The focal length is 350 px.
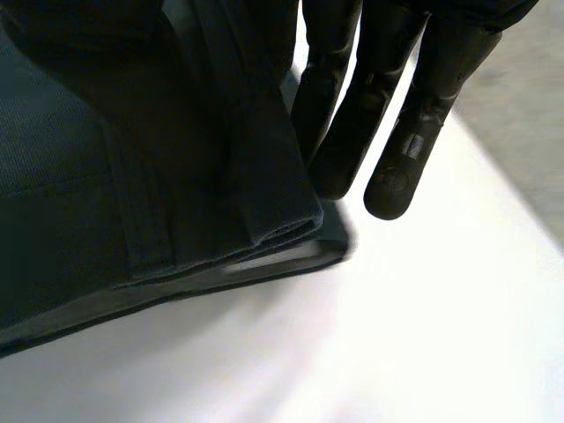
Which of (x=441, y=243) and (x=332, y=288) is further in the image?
(x=441, y=243)

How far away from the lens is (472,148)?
568 mm

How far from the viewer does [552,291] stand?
1.574ft

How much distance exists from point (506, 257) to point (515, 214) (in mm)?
133

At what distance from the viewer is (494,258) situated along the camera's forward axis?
1.377 ft

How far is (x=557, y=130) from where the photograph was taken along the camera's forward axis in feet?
1.72

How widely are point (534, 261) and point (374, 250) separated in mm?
352

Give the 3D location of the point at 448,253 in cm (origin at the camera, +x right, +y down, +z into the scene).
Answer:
(17.6, 4.6, 35.9)

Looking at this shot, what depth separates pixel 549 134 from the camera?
1.738ft

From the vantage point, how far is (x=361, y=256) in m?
0.27

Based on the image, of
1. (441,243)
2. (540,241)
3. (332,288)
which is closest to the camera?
(332,288)

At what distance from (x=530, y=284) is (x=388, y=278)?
30.0cm

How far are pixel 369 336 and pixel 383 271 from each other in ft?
0.18

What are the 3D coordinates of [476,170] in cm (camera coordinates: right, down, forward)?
(30.2, -5.8, 52.8)

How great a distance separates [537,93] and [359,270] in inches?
18.79

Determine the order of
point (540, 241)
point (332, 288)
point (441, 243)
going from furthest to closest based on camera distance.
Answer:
point (540, 241), point (441, 243), point (332, 288)

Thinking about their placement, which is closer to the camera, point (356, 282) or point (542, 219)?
point (356, 282)

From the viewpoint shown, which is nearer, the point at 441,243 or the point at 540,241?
the point at 441,243

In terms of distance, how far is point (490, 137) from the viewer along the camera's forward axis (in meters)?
0.58

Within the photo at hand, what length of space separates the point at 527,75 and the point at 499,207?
209 millimetres

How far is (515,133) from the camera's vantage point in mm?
557

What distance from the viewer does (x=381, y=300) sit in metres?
0.27

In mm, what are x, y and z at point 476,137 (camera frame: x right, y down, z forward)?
(340, -123, 594)
